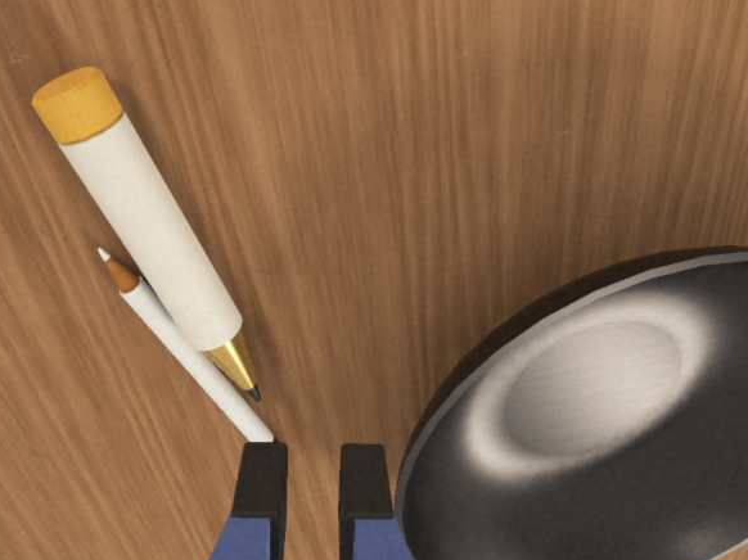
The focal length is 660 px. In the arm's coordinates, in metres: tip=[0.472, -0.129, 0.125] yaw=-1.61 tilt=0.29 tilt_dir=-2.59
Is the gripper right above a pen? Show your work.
Pen: pixel (184, 351)
Going straight down, the gripper lands at: (274, 260)
Gap right in the picture: about -0.028 m
Gap up in the picture: about -0.026 m
Picture right, in the arm's axes = (cos(yaw), sin(yaw)) = (cos(-1.61), sin(-1.61)) = (-0.039, -0.999)
Picture up, in the arm's axes = (-sin(yaw), cos(yaw)) = (0.999, -0.039)
Move = gap right * picture right + gap up * picture up = -0.028 * (-0.039, -0.999) + (-0.026) * (0.999, -0.039) = (-0.025, 0.029) m
Goal = tip + move = (0.472, -0.129) + (-0.025, 0.029) = (0.447, -0.100) m
Length of the move = sqrt((-0.025)^2 + 0.029^2) = 0.038 m
Lined up (within 0.02 m)? 0.038 >= 0.02, so no
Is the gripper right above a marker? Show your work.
Marker: pixel (144, 215)
Going straight down, the gripper lands at: (274, 260)
Gap right in the picture: about -0.033 m
Gap up in the picture: about 0.027 m
Picture right, in the arm's axes = (cos(yaw), sin(yaw)) = (cos(-1.61), sin(-1.61)) = (-0.039, -0.999)
Picture up, in the arm's axes = (-sin(yaw), cos(yaw)) = (0.999, -0.039)
Move = gap right * picture right + gap up * picture up = -0.033 * (-0.039, -0.999) + 0.027 * (0.999, -0.039) = (0.028, 0.032) m
Goal = tip + move = (0.472, -0.129) + (0.028, 0.032) = (0.500, -0.097) m
Length of the move = sqrt(0.028^2 + 0.032^2) = 0.043 m
Lined up (within 0.02 m)? 0.043 >= 0.02, so no
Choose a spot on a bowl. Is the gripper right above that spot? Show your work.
Bowl: pixel (593, 429)
Going straight down, the gripper lands at: (274, 260)
Gap right in the picture: about 0.123 m
Gap up in the picture: about -0.087 m
Picture right, in the arm's axes = (cos(yaw), sin(yaw)) = (cos(-1.61), sin(-1.61)) = (-0.039, -0.999)
Picture up, in the arm's axes = (-sin(yaw), cos(yaw)) = (0.999, -0.039)
Move = gap right * picture right + gap up * picture up = 0.123 * (-0.039, -0.999) + (-0.087) * (0.999, -0.039) = (-0.092, -0.119) m
Goal = tip + move = (0.472, -0.129) + (-0.092, -0.119) = (0.380, -0.248) m
Length of the move = sqrt((-0.092)^2 + (-0.119)^2) = 0.150 m
Lined up (within 0.02 m)? 0.150 >= 0.02, so no
